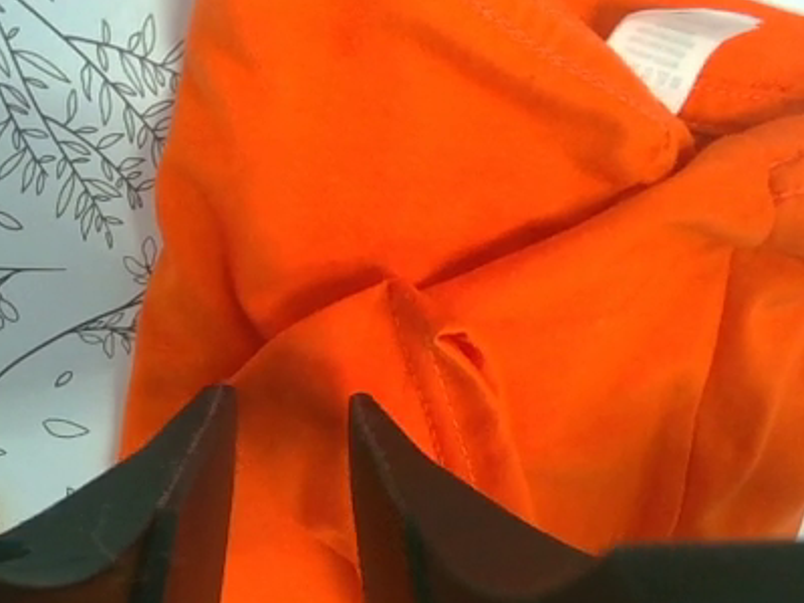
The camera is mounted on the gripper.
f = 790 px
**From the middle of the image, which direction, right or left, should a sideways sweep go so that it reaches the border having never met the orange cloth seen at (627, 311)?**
Left

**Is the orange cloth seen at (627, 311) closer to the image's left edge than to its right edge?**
No

